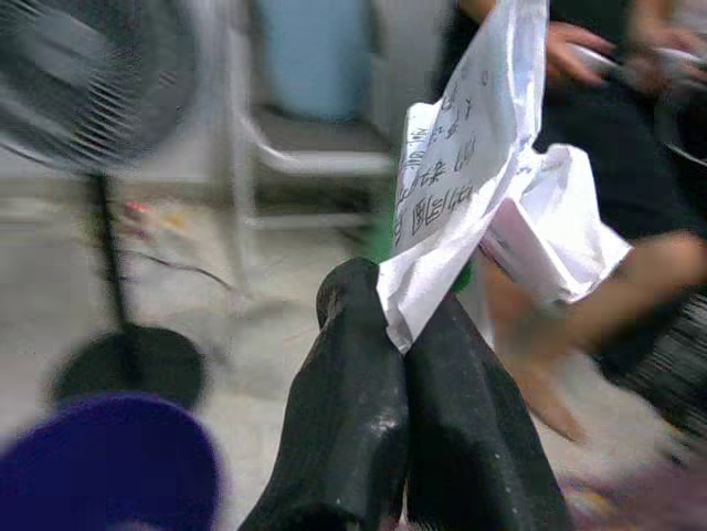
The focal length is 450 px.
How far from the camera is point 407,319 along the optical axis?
0.063 metres

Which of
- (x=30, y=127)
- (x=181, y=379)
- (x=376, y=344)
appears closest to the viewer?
(x=376, y=344)

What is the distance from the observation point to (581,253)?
0.084 metres

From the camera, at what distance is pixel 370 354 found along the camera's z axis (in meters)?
0.060

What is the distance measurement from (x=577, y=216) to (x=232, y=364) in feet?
3.237

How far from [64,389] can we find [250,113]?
2.529 feet

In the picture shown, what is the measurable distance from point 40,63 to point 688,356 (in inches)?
49.39

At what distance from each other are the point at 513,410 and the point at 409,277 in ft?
0.074

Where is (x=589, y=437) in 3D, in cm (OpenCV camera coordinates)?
(54.1, 40.2, 101.8)

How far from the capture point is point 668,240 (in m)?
0.854

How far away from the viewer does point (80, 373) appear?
0.886m

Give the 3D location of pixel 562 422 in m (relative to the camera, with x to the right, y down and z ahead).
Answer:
(0.468, 0.357, 0.993)

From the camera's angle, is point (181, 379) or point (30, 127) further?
point (181, 379)

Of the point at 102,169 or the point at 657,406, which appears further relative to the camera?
the point at 657,406

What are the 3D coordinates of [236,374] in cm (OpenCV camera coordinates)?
(-25.4, 24.6, 97.5)

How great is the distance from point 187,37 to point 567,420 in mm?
1031

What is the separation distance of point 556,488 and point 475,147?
0.053 m

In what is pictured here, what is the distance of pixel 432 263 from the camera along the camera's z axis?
0.207 feet

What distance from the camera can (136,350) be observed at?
86.8 cm

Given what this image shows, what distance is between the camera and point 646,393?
1061 mm

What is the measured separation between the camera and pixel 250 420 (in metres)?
0.899

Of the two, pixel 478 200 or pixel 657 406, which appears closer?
pixel 478 200

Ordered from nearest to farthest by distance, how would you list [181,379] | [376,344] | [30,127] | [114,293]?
[376,344], [30,127], [114,293], [181,379]
